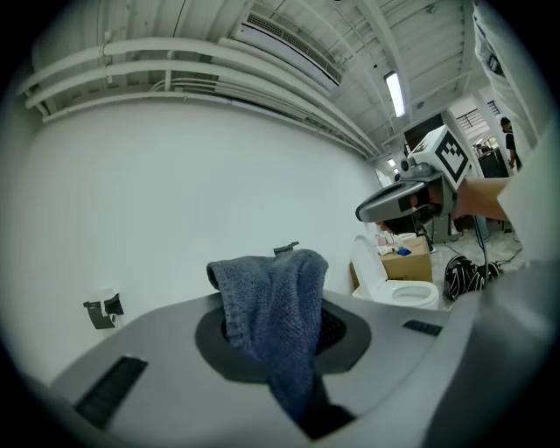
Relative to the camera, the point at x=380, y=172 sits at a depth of 159.9 in.
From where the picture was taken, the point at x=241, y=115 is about 42.3 in away.
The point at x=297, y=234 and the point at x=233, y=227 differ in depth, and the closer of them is the point at x=233, y=227.
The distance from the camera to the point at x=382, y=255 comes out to 44.9 in.
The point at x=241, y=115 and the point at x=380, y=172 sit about 202.7 in from each other.
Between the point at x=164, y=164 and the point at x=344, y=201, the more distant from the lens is the point at x=344, y=201.
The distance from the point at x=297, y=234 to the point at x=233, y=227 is 20.0 in.
